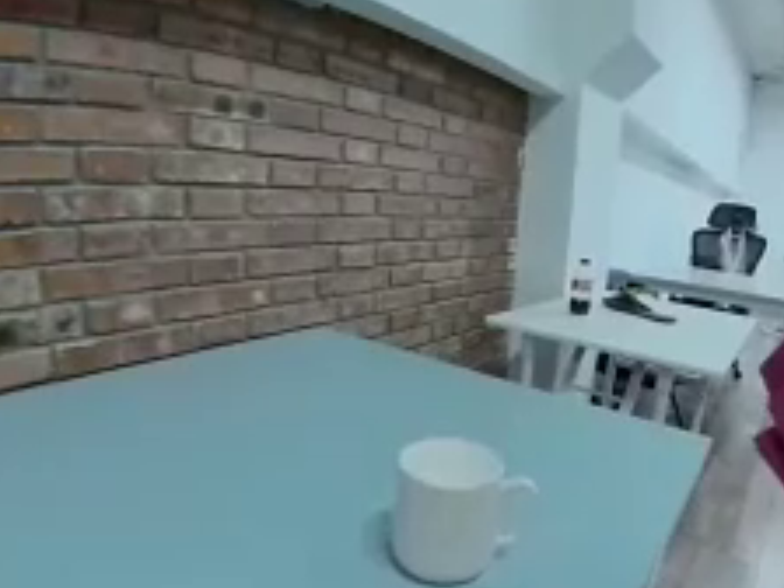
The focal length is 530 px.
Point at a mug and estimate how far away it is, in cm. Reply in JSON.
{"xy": [449, 509], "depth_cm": 36.7}
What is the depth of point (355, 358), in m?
0.938
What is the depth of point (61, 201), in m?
0.665
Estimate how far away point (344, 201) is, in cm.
112.2
